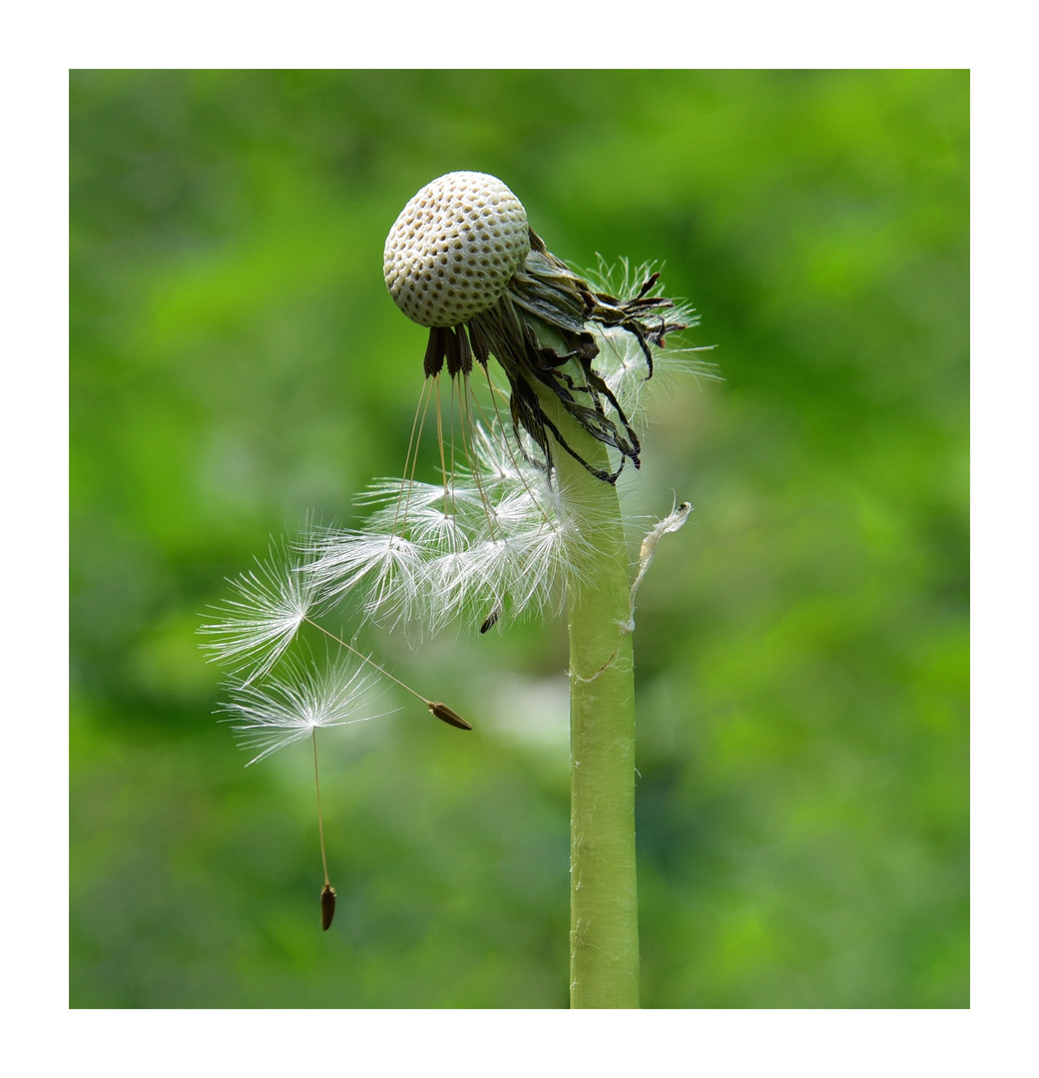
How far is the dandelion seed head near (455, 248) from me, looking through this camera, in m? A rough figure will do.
0.07 m

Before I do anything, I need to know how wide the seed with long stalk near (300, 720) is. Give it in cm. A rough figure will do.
1 cm

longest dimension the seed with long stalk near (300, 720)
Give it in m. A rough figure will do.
0.02 m

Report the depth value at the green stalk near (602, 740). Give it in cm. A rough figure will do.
7 cm

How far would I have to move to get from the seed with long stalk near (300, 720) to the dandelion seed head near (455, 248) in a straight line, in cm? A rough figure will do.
4 cm

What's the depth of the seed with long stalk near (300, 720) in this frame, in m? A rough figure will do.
0.09 m

